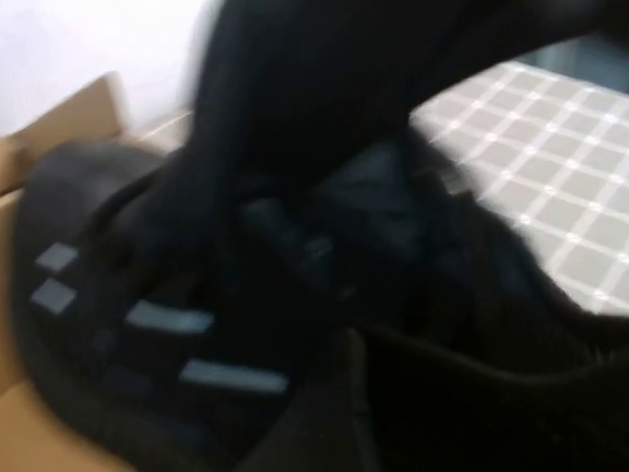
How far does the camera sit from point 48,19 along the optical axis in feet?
1.815

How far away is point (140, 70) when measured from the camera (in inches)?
25.33

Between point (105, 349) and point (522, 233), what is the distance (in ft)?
1.404

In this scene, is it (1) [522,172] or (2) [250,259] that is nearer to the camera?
(2) [250,259]

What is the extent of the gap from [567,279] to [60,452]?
36.1cm

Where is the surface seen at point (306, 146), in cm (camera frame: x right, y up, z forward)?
(-0.2, 1.8, 13.4)

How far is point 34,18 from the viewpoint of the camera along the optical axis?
543 mm

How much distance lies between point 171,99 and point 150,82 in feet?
0.116

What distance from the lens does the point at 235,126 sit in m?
0.129

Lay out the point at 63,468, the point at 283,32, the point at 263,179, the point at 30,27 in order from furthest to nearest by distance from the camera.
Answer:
the point at 30,27
the point at 63,468
the point at 263,179
the point at 283,32

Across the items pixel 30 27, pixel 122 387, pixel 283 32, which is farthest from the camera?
pixel 30 27

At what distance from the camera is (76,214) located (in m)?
0.180

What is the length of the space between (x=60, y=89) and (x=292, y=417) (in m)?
0.569

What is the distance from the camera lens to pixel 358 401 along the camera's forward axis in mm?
89

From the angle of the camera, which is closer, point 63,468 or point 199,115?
point 199,115

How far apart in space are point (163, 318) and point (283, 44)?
0.071m

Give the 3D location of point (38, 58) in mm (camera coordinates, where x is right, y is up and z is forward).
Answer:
(-230, 148, 559)

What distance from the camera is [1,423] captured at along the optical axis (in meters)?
0.404

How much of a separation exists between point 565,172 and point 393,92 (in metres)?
0.511

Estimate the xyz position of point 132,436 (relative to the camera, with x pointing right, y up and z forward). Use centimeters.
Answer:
(-4.4, -4.9, 16.2)

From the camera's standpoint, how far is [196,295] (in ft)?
0.487

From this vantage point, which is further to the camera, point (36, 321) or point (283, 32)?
point (36, 321)

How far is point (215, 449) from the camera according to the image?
15.3 cm
